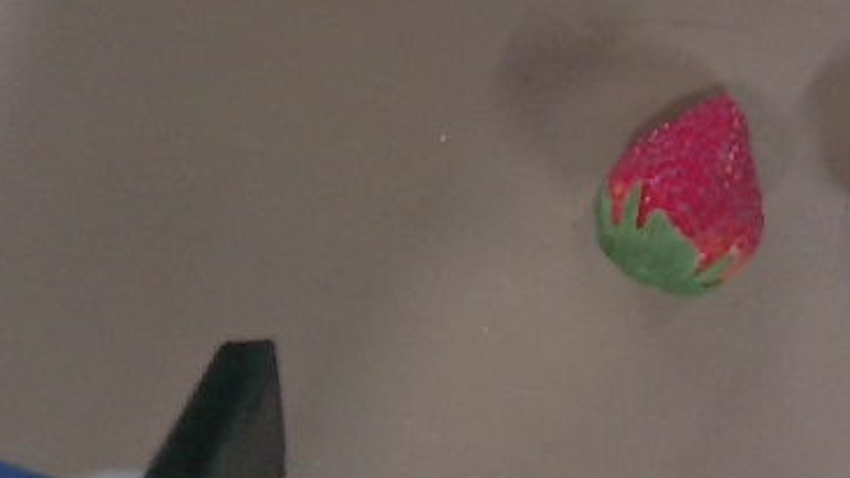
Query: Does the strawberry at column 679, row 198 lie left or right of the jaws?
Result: right
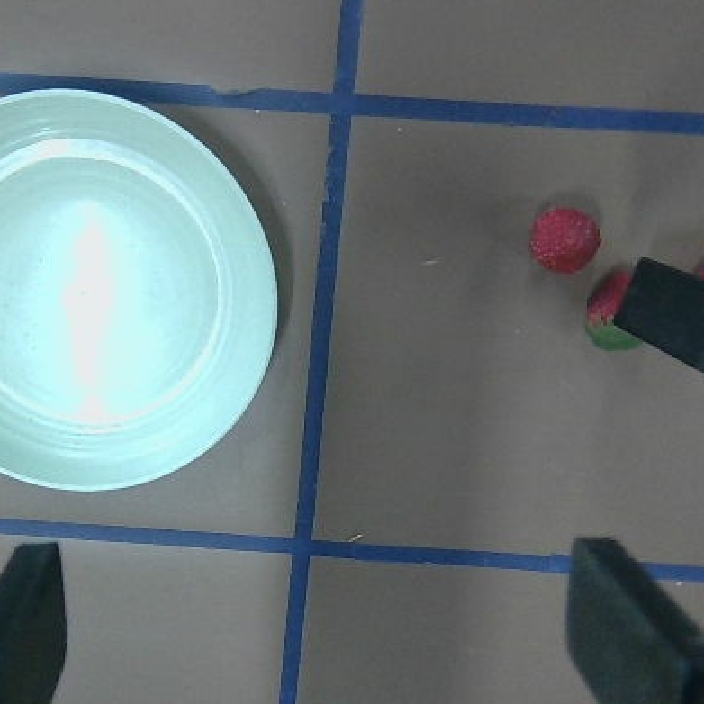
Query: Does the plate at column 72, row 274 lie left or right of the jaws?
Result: left
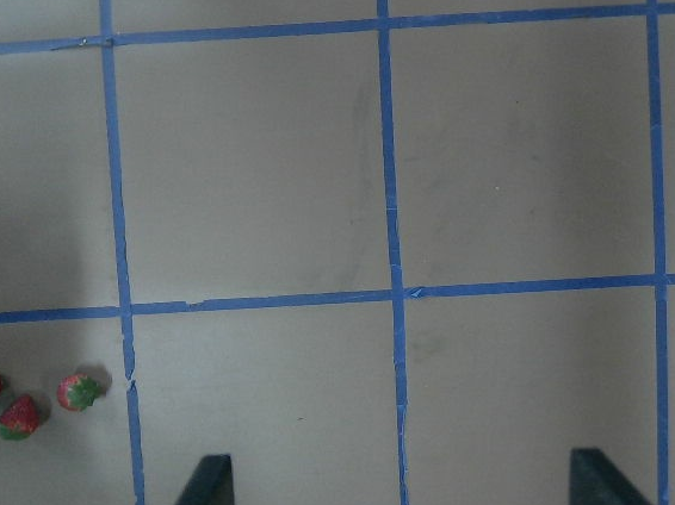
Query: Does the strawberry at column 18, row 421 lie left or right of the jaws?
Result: left
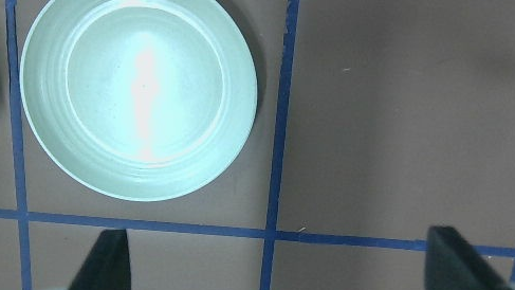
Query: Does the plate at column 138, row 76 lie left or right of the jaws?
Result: left
